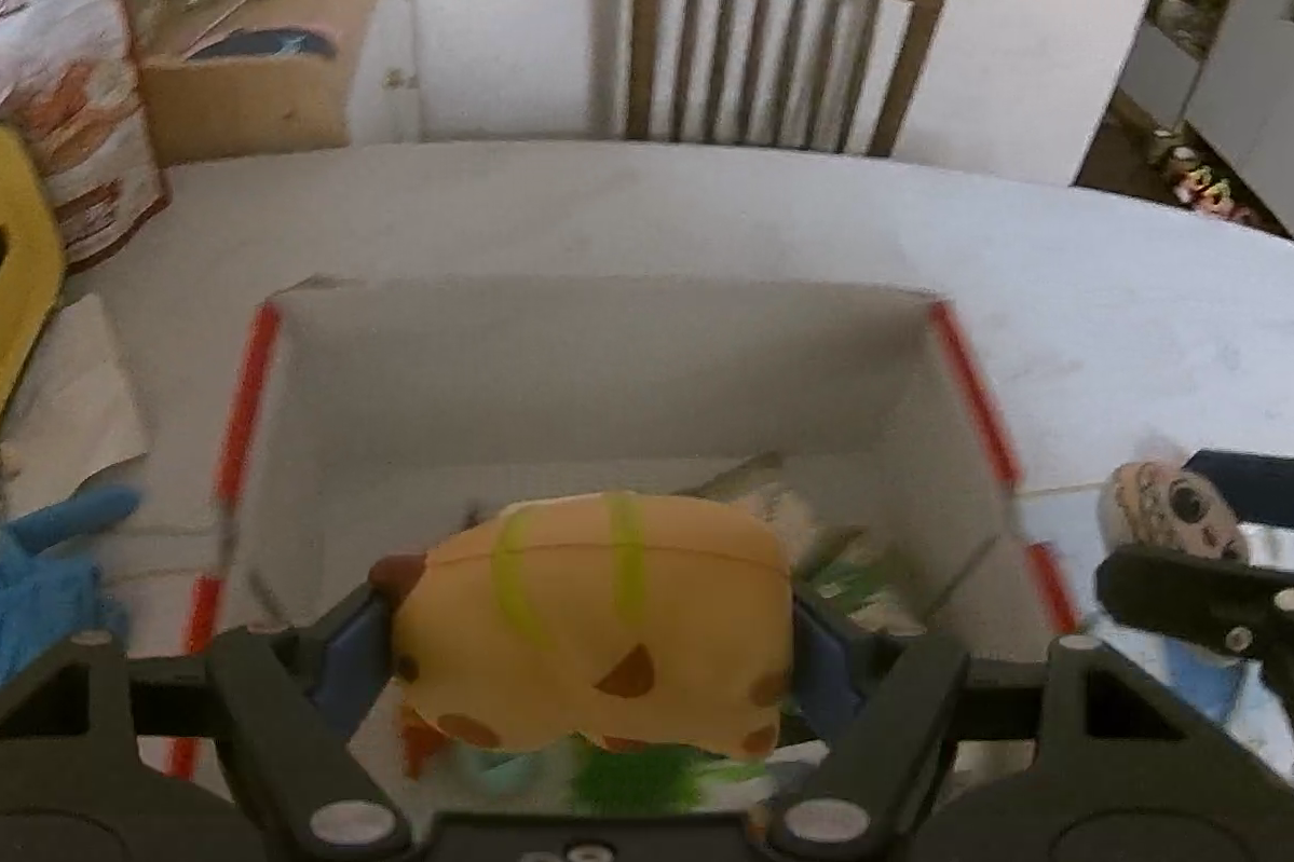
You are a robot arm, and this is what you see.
For a 100 millimetres opening, is the soft orange spotted plush at 595,624 narrow enough? (yes/no)

yes

The soft orange spotted plush at 595,624 or the red-edged cardboard box at 967,359: which one is farther away from the camera?

the red-edged cardboard box

